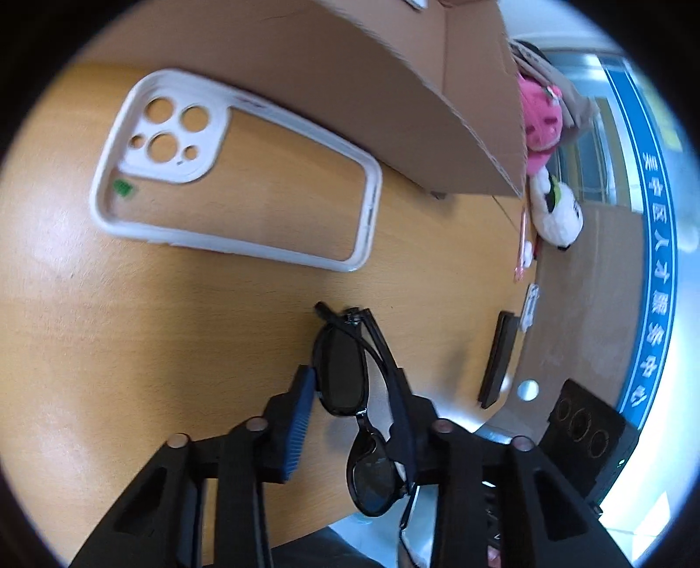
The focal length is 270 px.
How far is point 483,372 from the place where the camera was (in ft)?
1.23

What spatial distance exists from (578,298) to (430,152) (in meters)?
0.65

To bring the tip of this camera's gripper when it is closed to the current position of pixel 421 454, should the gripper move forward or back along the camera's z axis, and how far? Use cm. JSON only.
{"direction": "back", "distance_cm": 6.1}

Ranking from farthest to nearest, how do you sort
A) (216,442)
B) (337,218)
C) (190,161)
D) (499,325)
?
(499,325) > (337,218) > (190,161) > (216,442)

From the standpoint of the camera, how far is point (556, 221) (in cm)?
43.3

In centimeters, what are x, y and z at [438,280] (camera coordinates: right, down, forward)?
(7.9, -1.6, 23.9)

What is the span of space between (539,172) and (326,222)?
1.698 feet

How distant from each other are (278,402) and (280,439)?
2.0 centimetres

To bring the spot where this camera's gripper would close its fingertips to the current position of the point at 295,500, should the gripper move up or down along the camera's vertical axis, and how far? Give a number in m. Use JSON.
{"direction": "down", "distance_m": 0.129}

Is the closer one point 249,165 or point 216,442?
point 216,442

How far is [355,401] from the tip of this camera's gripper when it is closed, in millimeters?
37

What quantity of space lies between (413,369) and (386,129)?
0.20m

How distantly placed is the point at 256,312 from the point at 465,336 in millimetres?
253

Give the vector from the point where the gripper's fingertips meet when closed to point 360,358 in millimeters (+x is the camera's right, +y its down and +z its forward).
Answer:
(5, 1, 31)

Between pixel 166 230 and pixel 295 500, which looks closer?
pixel 166 230

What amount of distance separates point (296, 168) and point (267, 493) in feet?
0.70

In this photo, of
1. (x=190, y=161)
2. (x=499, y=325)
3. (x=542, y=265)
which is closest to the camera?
(x=190, y=161)

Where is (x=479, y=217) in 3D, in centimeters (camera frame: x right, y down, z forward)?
(14.9, -9.5, 28.0)

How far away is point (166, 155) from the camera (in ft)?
0.29

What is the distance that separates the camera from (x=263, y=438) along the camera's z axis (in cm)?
7.2

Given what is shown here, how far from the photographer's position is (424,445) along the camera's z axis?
2.88 inches

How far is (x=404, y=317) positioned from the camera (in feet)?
0.71

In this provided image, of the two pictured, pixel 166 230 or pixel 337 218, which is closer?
pixel 166 230

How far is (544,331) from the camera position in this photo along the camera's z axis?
1.865 ft

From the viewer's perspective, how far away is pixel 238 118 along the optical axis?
10.3 centimetres

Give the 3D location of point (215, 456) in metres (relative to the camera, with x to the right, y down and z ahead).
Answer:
(-0.042, 0.049, 0.066)

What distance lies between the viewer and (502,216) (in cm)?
33.3
